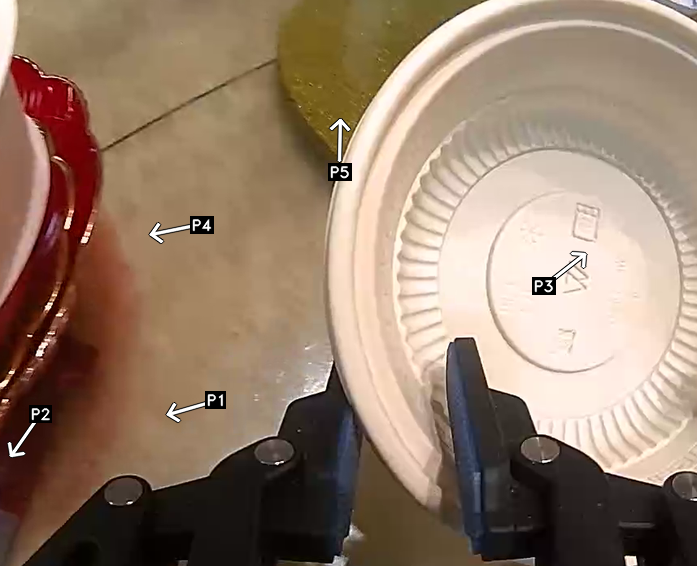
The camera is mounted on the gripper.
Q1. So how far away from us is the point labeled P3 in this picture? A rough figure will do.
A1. Approx. 14 centimeters

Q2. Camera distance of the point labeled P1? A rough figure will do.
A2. Approx. 19 centimeters

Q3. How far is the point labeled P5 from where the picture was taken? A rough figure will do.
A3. Approx. 26 centimeters

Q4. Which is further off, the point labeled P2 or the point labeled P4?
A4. The point labeled P4

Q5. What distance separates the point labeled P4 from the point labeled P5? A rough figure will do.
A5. Approx. 12 centimeters

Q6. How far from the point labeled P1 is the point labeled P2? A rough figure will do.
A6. Approx. 8 centimeters

